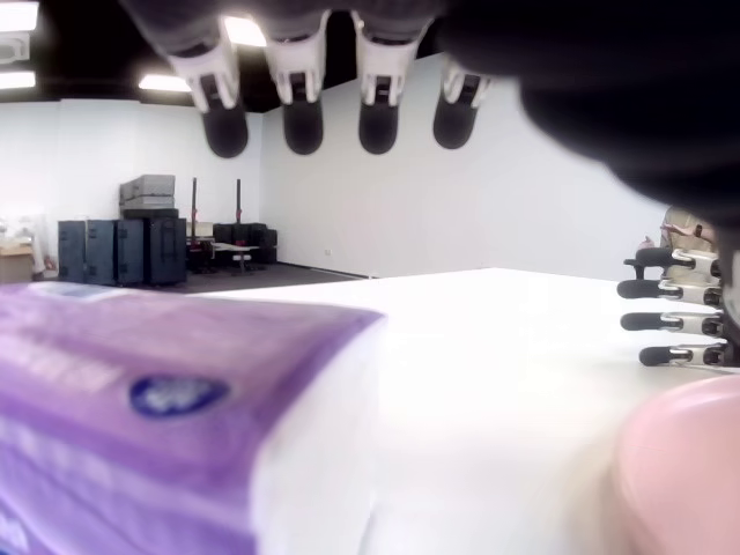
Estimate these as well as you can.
### Looking at this photo, is the point at (665, 399) or the point at (24, 379) farther from where the picture was taken?
The point at (665, 399)

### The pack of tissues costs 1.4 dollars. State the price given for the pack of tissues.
The pack of tissues costs 1.4 dollars.

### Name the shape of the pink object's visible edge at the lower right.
Rounded and curved

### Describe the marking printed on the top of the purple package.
It has a dark blue oval logo with pale lettering inside.

### Please tell me the depth of the pack near (172, 429) as seen from the camera. Measure in cm.
4.7 centimeters

### Compute the norm of the vector from the pack near (172, 429) to the point at (24, 379). Measure in cm.
2.7 centimeters

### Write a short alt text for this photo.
Robot hands over a white table with a purple package

